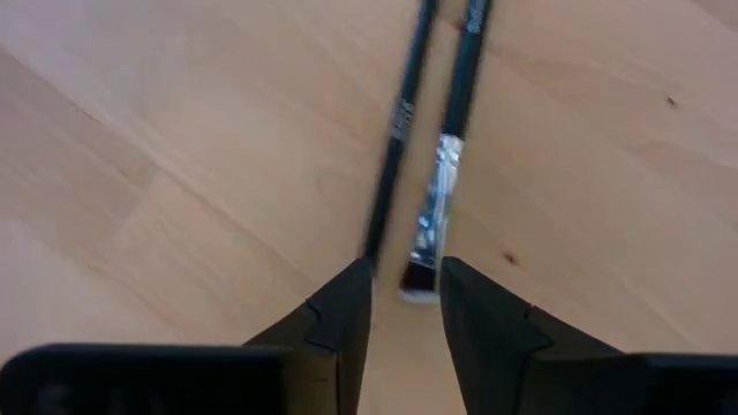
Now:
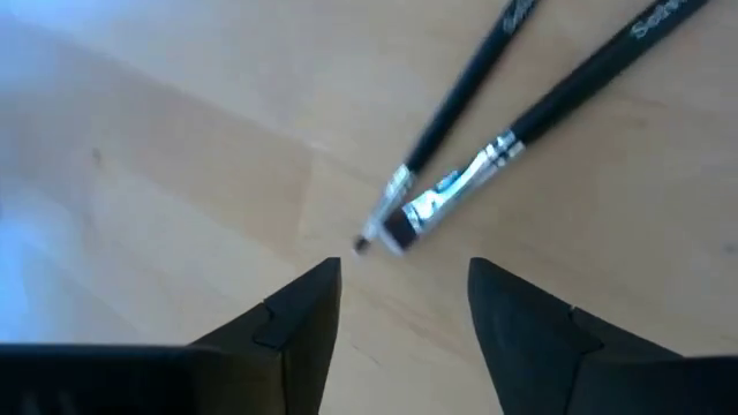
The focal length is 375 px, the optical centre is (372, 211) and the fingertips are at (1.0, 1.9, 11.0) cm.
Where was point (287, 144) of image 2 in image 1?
[128, 153]
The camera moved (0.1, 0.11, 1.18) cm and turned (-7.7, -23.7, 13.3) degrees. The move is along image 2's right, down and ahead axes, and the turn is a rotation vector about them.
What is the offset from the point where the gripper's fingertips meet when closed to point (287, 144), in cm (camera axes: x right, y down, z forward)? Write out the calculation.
Same point in image 1: (128, 153)
Lens distortion: small, but the shift is too small to rely on once the turn is undone
Depth ~ 14.8 cm
Right of the camera = (x - centre x) * depth / focal length = (287 - 372) * 14.8 / 375 = -3.4 cm
Down from the camera = (y - centre y) * depth / focal length = (144 - 211) * 14.8 / 375 = -2.6 cm
Offset = (right, down, depth) - fingertips = (-3.4, -2.6, 14.8) - (1.0, 1.9, 11.0) = (-4.4, -4.5, 3.8) cm
Between the fingers? no
